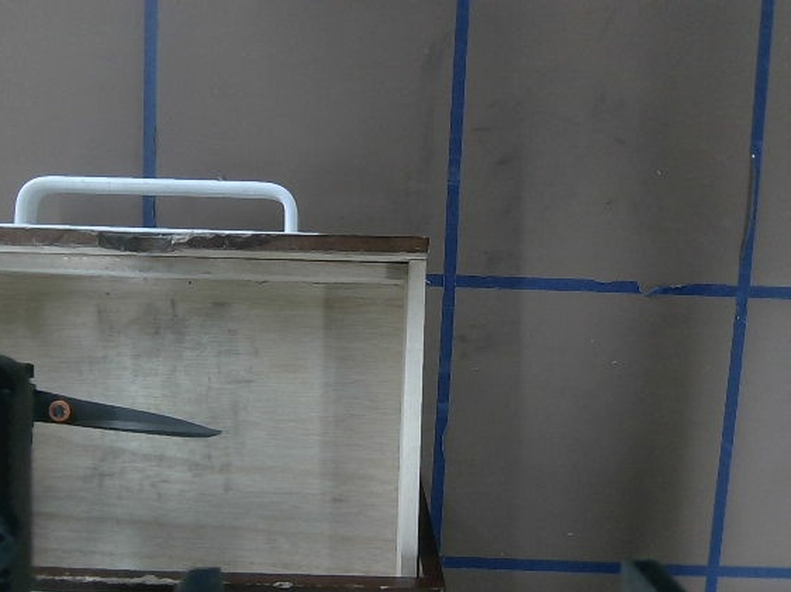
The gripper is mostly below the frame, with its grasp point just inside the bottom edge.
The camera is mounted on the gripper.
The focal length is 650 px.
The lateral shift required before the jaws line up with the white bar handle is 21 cm to the left.
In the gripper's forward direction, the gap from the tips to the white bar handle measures 24 cm.
